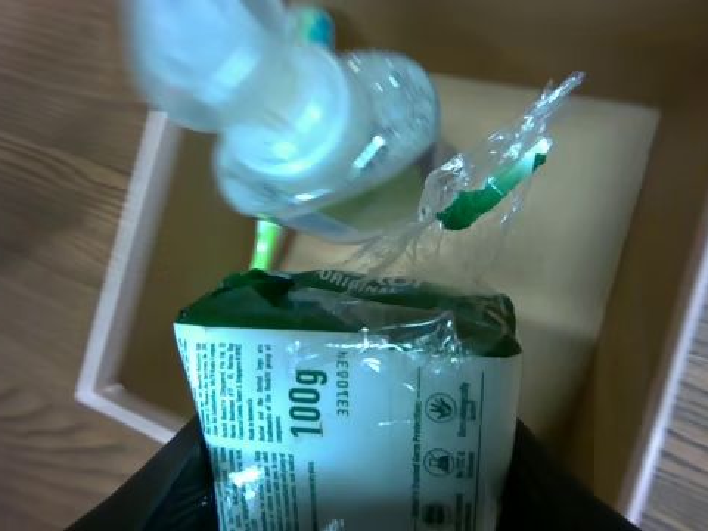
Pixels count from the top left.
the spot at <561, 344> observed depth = 22.8 cm
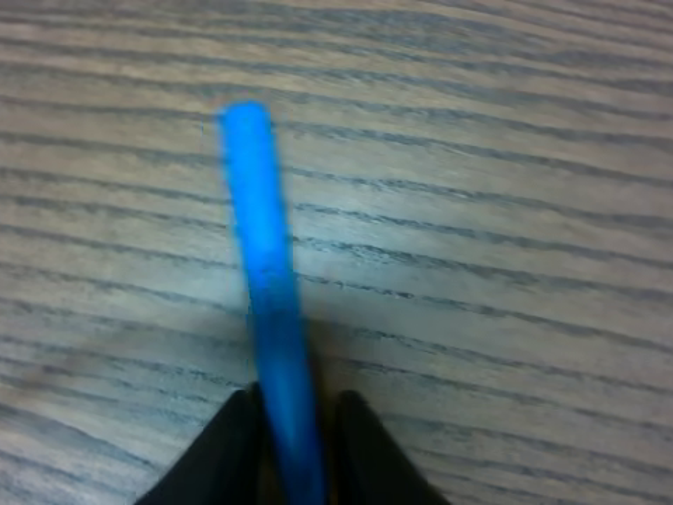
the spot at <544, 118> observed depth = 12.3 cm
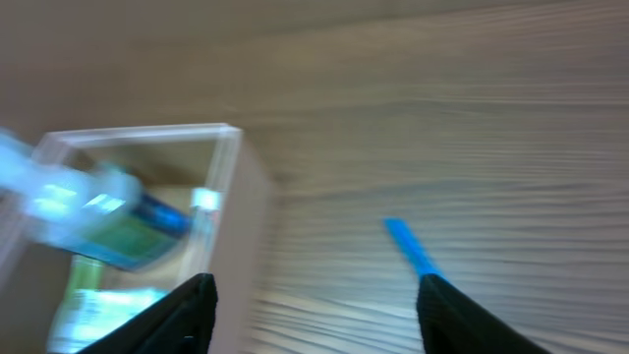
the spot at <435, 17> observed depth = 42.0 cm
